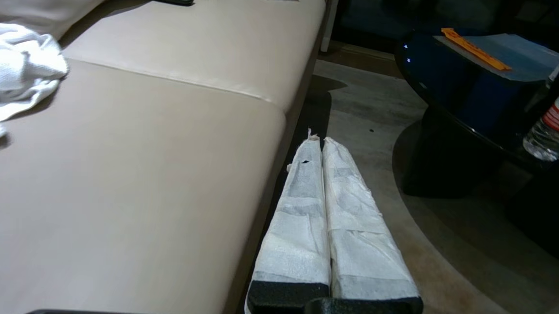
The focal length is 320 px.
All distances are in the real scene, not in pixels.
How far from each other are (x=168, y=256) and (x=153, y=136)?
209 millimetres

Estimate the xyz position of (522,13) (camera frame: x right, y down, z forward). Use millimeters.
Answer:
(1360, -802, 1722)

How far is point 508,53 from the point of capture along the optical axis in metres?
1.013

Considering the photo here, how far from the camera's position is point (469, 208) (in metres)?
1.064

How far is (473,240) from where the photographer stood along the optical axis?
960mm

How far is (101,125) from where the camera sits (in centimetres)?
47.8

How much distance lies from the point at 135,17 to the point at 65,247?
677mm

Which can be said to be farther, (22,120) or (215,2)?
(215,2)

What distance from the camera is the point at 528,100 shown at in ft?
2.522

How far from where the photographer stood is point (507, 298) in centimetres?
82.3

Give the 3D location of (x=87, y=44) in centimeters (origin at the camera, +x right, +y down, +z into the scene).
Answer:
(-40.7, -23.8, 68.6)

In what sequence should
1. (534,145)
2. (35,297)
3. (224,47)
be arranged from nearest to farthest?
(35,297)
(534,145)
(224,47)

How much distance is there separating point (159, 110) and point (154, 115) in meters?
0.019

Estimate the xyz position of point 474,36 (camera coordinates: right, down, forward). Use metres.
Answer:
(0.688, -0.426, 1.090)

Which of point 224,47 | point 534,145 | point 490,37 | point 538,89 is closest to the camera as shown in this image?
point 534,145

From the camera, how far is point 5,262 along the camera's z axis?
306mm

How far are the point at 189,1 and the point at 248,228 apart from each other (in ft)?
2.534

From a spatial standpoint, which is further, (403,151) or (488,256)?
(403,151)

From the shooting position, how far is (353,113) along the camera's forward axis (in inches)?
56.27

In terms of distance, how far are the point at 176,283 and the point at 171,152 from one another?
0.657 ft

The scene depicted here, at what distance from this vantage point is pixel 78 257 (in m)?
0.319

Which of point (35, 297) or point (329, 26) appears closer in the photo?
point (35, 297)

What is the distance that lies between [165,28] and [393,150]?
3.019 feet
